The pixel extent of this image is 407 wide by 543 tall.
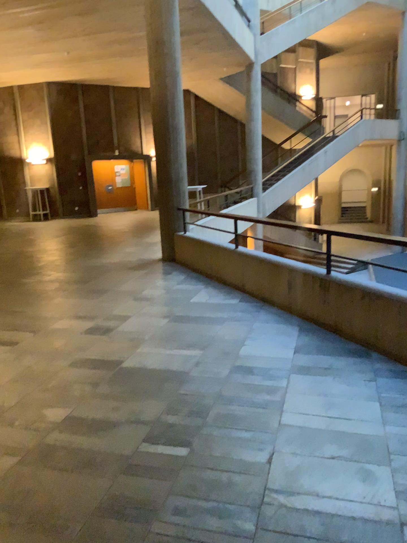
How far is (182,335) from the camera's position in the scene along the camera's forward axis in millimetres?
4332

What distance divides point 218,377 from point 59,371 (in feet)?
4.23

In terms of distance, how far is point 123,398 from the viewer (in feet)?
10.3

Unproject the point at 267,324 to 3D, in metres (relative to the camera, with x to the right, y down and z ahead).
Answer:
(0.65, 0.59, 4.50)

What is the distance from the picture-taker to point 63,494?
2.22m

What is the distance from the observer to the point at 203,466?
238 cm

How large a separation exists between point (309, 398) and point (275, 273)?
7.00 feet

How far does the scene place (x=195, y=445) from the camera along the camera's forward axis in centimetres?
257

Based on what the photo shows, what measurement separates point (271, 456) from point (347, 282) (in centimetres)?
201

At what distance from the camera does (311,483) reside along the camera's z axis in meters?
2.21

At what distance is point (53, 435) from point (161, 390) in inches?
31.8

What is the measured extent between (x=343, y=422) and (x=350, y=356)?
102cm

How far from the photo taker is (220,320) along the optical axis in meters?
4.71

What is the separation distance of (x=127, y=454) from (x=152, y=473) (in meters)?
0.23

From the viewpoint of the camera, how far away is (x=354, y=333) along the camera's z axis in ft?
12.9

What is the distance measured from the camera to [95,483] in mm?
2285

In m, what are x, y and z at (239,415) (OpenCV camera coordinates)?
(0.23, 0.95, 2.86)

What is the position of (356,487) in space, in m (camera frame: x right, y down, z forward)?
(0.74, 1.07, 2.17)
